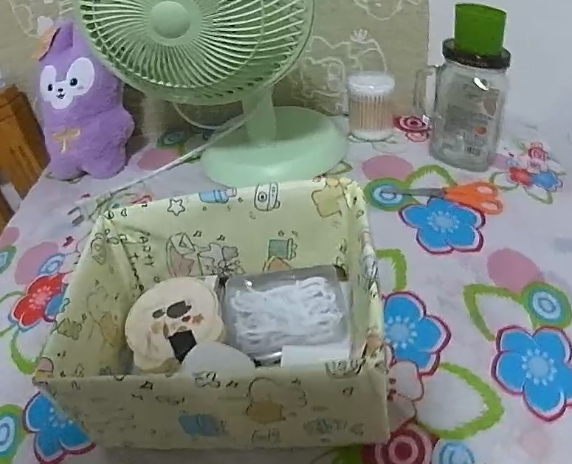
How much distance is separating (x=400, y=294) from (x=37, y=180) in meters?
0.58

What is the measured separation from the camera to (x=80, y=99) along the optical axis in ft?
1.69

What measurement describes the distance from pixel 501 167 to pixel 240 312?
36.1 cm

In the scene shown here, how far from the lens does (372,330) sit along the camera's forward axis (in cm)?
22.2

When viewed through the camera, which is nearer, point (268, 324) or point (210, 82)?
point (268, 324)

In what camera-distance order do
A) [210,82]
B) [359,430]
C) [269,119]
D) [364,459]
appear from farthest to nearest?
[269,119] > [210,82] > [364,459] > [359,430]

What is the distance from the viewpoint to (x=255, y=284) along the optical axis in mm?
342

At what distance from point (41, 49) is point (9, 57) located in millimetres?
85

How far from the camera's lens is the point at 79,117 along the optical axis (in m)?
0.52

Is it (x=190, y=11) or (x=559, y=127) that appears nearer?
(x=190, y=11)

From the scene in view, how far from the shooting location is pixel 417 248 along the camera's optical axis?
40.1cm

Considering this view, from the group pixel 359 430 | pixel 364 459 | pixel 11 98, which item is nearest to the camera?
pixel 359 430

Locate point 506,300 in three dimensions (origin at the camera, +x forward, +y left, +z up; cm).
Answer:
(34.6, -18.4, -4.9)

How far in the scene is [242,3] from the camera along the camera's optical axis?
0.32 meters

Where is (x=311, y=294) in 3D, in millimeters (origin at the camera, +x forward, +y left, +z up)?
(333, -19, -46)

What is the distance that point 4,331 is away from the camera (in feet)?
1.28

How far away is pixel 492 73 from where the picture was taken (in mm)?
414

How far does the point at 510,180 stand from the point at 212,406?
41.6 cm

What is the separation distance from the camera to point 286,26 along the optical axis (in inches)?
13.74

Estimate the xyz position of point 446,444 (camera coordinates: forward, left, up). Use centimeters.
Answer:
(25.9, -10.6, -13.4)

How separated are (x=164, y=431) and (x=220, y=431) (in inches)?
1.45

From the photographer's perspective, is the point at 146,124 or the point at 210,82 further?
the point at 146,124

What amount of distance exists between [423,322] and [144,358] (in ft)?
0.69
